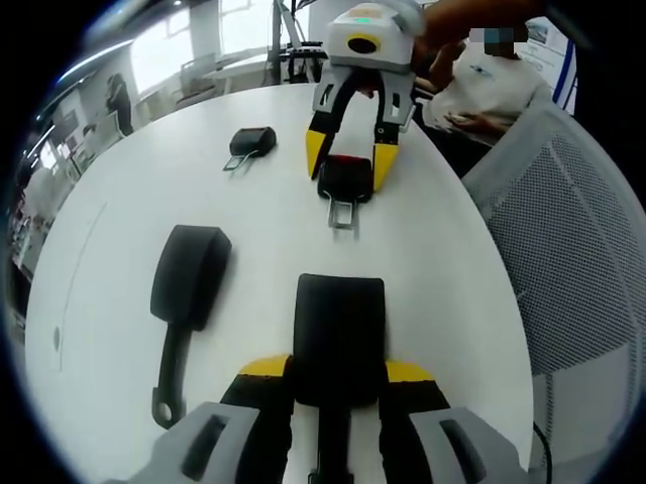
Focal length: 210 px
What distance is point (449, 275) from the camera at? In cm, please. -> about 15.8cm
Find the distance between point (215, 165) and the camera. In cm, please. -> about 22.6cm
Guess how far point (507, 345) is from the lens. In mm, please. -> about 126mm
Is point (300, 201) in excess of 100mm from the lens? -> yes
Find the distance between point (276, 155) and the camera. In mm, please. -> about 232mm
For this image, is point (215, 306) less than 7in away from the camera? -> yes
